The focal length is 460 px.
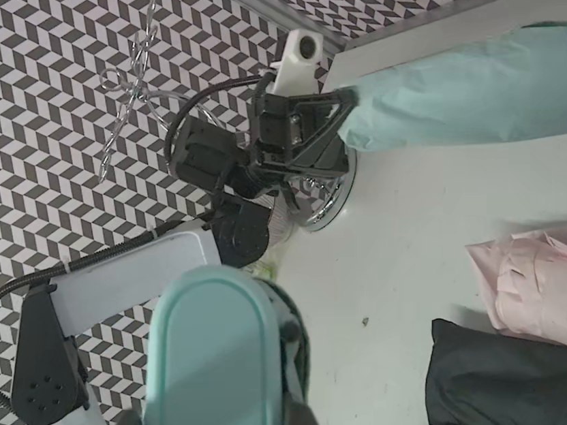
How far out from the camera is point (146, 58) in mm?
681

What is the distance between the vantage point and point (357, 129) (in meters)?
0.410

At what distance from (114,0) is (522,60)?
23.05 inches

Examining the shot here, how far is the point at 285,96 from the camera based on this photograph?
448 millimetres

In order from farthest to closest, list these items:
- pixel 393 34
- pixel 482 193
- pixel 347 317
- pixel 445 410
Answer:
pixel 393 34
pixel 347 317
pixel 482 193
pixel 445 410

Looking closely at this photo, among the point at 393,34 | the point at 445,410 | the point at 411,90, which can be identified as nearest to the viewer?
the point at 411,90

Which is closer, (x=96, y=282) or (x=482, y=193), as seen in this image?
(x=96, y=282)

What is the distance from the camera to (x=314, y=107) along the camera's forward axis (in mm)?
431

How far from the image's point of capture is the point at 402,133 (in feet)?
1.284

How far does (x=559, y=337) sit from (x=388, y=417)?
0.184m

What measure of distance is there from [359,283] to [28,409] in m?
0.373

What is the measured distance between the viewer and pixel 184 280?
0.081m

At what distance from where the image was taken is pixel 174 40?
2.377ft

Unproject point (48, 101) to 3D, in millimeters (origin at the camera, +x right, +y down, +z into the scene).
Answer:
(-370, -162, 653)

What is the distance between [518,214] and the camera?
0.439 metres

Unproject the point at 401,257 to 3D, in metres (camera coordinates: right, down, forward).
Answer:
(0.118, 0.041, 0.533)

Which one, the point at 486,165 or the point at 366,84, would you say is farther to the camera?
the point at 486,165

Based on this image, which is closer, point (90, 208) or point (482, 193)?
point (482, 193)

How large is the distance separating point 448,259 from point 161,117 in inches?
17.71

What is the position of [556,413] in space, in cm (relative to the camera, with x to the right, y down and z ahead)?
(16.2, 11.3, 34.1)

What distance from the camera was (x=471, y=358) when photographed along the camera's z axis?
0.401 metres

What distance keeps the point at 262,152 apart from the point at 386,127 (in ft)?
0.375
